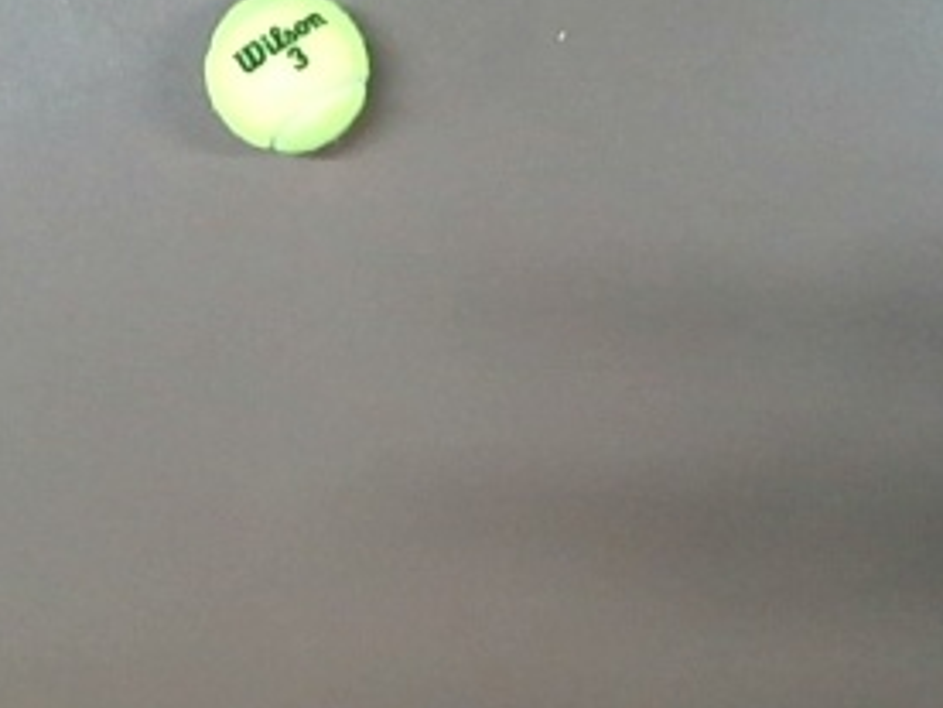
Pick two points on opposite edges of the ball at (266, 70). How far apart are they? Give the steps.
Real size ≈ 6.6 cm
Endpoints: (206, 70), (367, 70)
Size in pixels = 367 - 206 = 161 px
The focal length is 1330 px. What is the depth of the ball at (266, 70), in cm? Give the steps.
Depth = focal length × real size / size in pixels = 1330 × 6.6 / 161 = 54.5 cm
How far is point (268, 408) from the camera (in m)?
0.629
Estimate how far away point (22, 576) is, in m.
0.647
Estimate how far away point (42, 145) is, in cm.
60.5
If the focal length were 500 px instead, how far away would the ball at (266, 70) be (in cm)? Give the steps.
Depth = focal length × real size / size in pixels = 500 × 6.6 / 161 = 20.5 cm
